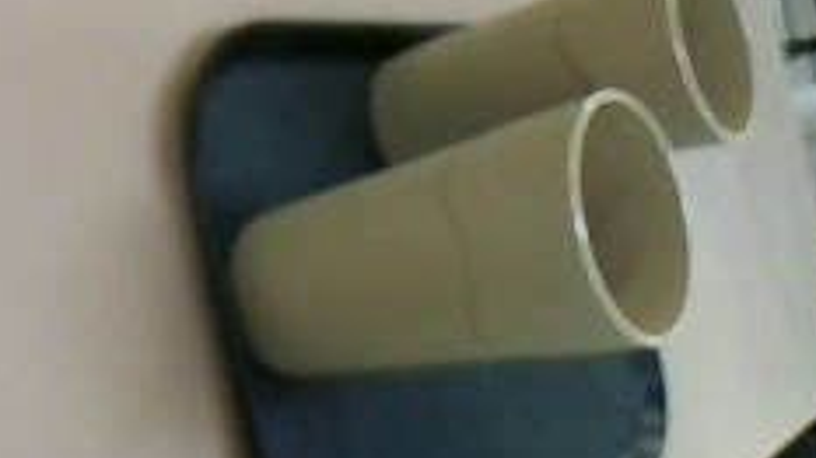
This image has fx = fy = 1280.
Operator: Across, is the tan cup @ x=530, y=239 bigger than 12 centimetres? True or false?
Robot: false
